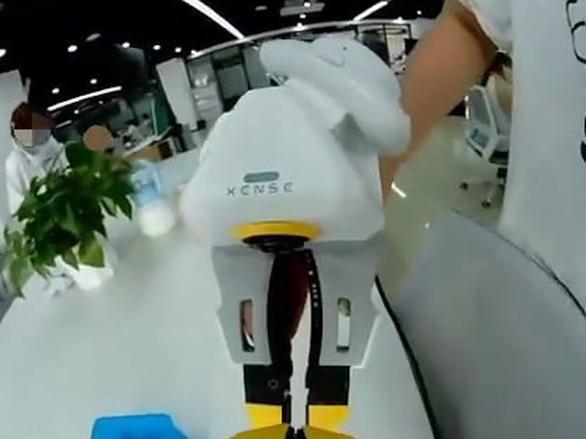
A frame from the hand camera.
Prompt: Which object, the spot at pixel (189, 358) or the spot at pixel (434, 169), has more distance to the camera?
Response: the spot at pixel (434, 169)

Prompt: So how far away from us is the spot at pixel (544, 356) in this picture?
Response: 17.0 cm

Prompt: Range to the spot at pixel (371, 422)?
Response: 25.1 cm

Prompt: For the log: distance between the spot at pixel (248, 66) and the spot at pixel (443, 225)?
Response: 613.5 cm

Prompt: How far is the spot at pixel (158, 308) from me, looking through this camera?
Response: 48.7 cm

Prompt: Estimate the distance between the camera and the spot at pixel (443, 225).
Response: 32.0 cm

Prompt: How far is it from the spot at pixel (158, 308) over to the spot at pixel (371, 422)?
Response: 41.0 cm

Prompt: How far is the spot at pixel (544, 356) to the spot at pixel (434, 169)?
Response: 311.2 cm

